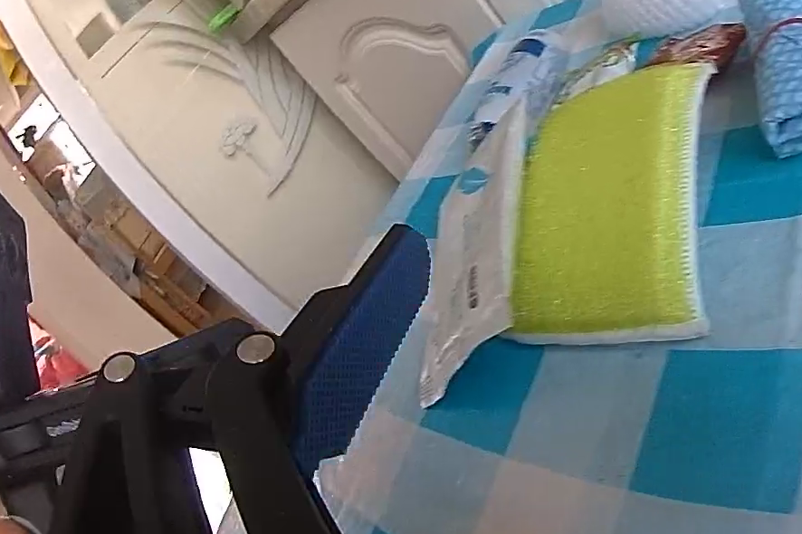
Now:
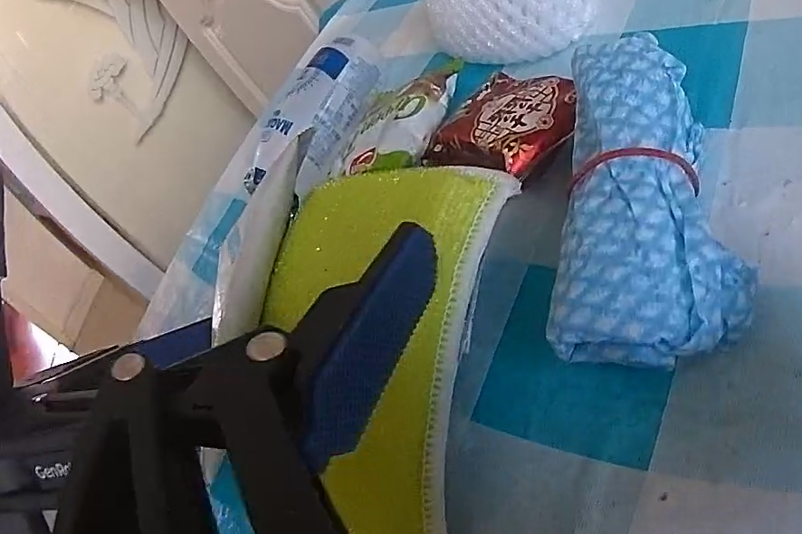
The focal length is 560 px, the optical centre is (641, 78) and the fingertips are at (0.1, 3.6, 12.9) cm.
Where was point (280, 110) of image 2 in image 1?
[497, 81]
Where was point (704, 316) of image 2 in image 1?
out of view
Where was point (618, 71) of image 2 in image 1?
out of view
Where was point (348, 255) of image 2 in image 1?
[600, 128]
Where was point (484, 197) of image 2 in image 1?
[698, 73]
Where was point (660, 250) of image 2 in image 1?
out of view
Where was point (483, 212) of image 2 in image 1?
[701, 81]
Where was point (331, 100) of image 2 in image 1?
[539, 71]
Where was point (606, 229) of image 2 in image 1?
[787, 57]
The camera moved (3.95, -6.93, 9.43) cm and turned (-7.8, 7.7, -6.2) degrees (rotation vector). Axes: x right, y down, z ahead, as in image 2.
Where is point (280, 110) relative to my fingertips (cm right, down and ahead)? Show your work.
Same point in image 1: (497, 81)
Lens distortion: too large to triangulate
Depth ≈ 22.1 cm
Right of the camera ≈ -16.8 cm
Down from the camera ≈ 1.5 cm
Offset = (right, down, depth) − fingertips = (-16.8, 1.5, 22.1) − (0.1, 3.6, 12.9) = (-16.9, -2.1, 9.2) cm
Between the fingers? no
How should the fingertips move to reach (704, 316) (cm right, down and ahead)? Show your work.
Same point in image 1: out of view, so can't triangulate
Depth ≈ 11.6 cm
Right of the camera ≈ 1.4 cm
Down from the camera ≈ 5.3 cm
Offset = (right, down, depth) − fingertips = (1.4, 5.3, 11.6) − (0.1, 3.6, 12.9) = (1.3, 1.7, -1.3) cm
Between the fingers? maybe
